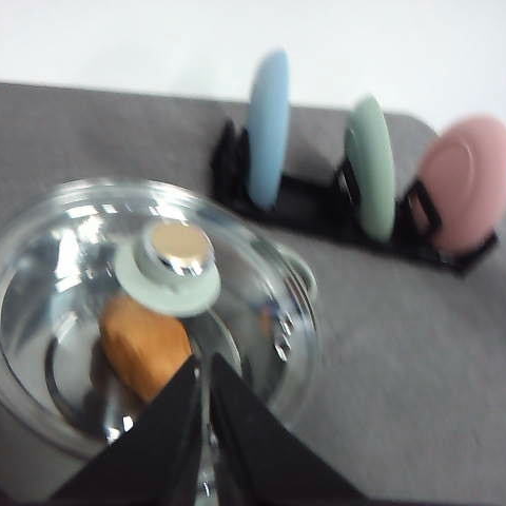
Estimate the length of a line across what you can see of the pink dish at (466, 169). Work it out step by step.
Physical size ≈ 16.6 cm
Opposite edges: (457, 123), (482, 241)
Apparent size = √((482 - 457)² + (241 - 123)²) = 121 px
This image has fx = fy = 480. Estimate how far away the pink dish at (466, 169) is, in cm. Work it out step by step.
Distance = focal length × physical size / apparent size = 480 × 16.6 / 121 = 65.9 cm
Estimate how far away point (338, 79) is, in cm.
96.4
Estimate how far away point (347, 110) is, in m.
1.038
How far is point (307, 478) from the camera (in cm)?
7.3
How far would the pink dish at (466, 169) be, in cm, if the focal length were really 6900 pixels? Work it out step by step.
Distance = focal length × physical size / apparent size = 6900 × 16.6 / 121 = 946.6 cm
